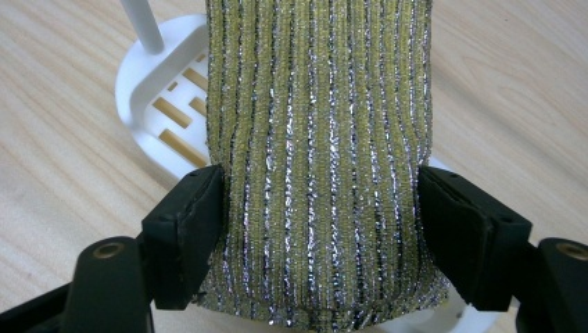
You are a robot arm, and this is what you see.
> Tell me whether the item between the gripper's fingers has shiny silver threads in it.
Yes, it has shiny silver threads running through it.
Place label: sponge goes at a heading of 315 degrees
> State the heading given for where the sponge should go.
The sponge should go at a heading of 315 degrees.
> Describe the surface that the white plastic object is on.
It is on a light surface with a wood-grain pattern.
> which of the surface at <365, 269> and the surface at <139, 85> does the camera see from farther away
the surface at <139, 85>
> Which is further off, the white rack at <162, 104> or the yellow-green scouring sponge at <319, 139>?
the white rack
> What is the distance between the camera and the surface at <456, 318>?
10.0 cm
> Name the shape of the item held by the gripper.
It is roughly rectangular.
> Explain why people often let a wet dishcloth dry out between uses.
Letting it dry helps slow the growth of bacteria and bad smells.
